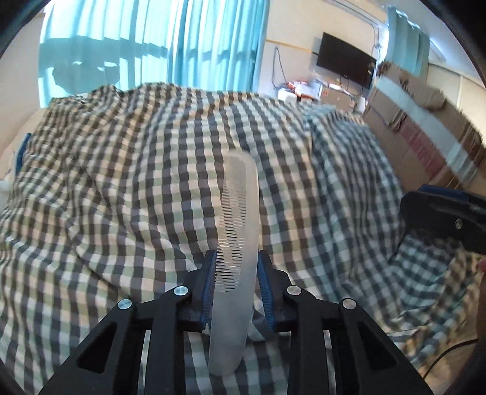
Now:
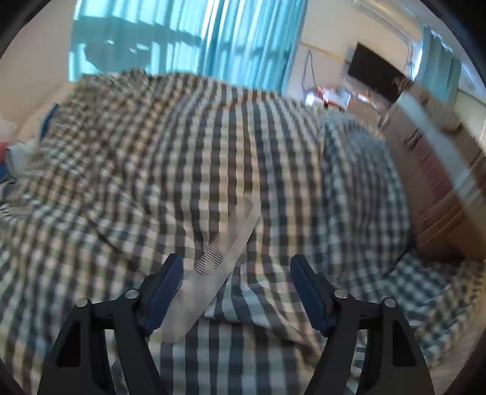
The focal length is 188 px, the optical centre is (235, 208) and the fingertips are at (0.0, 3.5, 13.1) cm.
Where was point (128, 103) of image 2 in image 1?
[102, 123]
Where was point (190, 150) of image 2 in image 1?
[173, 165]
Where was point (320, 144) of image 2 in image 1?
[307, 139]
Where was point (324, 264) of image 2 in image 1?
[333, 263]
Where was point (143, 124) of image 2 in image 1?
[120, 143]
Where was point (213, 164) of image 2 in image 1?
[201, 176]
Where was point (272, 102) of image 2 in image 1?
[250, 102]
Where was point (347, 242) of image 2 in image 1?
[352, 237]
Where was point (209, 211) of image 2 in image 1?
[205, 228]
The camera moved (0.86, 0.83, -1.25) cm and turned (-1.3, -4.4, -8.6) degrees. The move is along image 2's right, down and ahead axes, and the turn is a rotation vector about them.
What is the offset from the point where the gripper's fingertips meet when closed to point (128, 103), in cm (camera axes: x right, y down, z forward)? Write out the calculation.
In image 1: (102, 123)
Lens distortion: too large to triangulate
Depth ≈ 21.5 cm
Right of the camera ≈ -15.9 cm
Down from the camera ≈ -15.7 cm
Offset = (right, down, depth) - fingertips = (-15.9, -15.7, 21.5) - (0.0, 3.5, 13.1) = (-15.9, -19.2, 8.4) cm
Between the fingers? no
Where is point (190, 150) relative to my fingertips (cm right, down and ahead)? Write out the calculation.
In image 1: (173, 165)
Lens distortion: small
Without the rotation = (173, 165) rotated by (1.3, 4.4, 8.6) degrees = (196, 154)
Shift in x = 196 - 190 = 6 px, too small to triangulate
Depth ≈ 20.1 cm
Right of the camera ≈ -5.1 cm
Down from the camera ≈ -6.6 cm
Offset = (right, down, depth) - fingertips = (-5.1, -6.6, 20.1) - (0.0, 3.5, 13.1) = (-5.1, -10.1, 7.0) cm
Between the fingers? no
